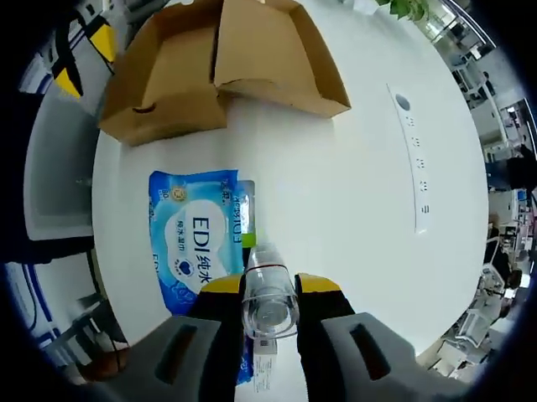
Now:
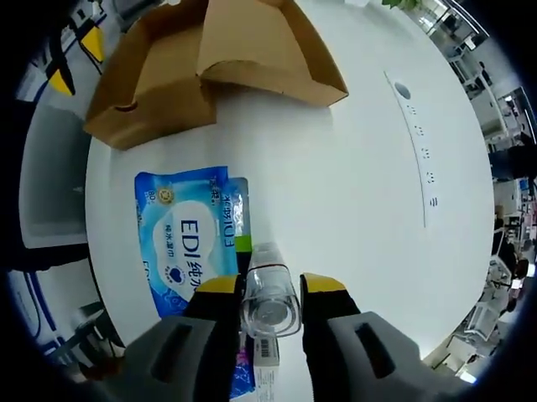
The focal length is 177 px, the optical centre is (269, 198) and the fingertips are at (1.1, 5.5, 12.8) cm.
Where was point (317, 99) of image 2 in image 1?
[322, 111]
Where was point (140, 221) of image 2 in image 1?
[152, 216]
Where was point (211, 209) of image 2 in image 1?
[221, 208]
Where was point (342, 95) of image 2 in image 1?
[345, 108]
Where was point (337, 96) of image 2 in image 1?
[340, 109]
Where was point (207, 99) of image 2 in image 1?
[221, 106]
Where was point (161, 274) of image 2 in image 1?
[170, 266]
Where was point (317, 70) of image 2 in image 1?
[324, 87]
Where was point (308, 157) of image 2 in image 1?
[310, 164]
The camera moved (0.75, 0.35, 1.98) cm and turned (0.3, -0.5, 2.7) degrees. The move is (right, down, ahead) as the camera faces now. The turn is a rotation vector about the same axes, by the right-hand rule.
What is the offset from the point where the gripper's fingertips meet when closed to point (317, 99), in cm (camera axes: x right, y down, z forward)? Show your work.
In image 1: (322, 111)
Lens distortion: too large to triangulate
Depth by eye ≈ 17.3 cm
Right of the camera ≈ 5.5 cm
Down from the camera ≈ -11.2 cm
Offset = (right, down, depth) - fingertips = (5.5, -11.2, 17.3) - (1.1, 5.5, 12.8) = (4.4, -16.7, 4.5) cm
Between the fingers? no
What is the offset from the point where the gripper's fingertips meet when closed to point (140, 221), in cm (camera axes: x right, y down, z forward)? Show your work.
In image 1: (152, 216)
Lens distortion: too large to triangulate
Depth by eye ≈ 15.6 cm
Right of the camera ≈ -14.2 cm
Down from the camera ≈ 2.6 cm
Offset = (right, down, depth) - fingertips = (-14.2, 2.6, 15.6) - (1.1, 5.5, 12.8) = (-15.3, -2.9, 2.8) cm
Between the fingers? no
